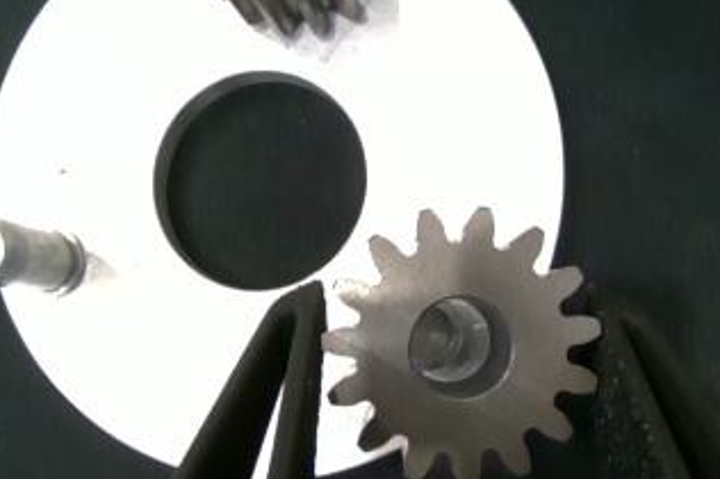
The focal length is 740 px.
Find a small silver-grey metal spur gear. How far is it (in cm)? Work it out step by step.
Pixel: (447, 400)
Edges: (444, 453), (486, 210)
Apparent size = sqrt((486 - 444)**2 + (453 - 210)**2) = 247 px
Physical size ~ 3.6 cm
Depth = focal length * physical size / apparent size = 740 * 3.6 / 247 = 10.8 cm
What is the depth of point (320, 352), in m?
0.105
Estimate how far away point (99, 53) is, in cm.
17.2
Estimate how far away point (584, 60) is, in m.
0.167
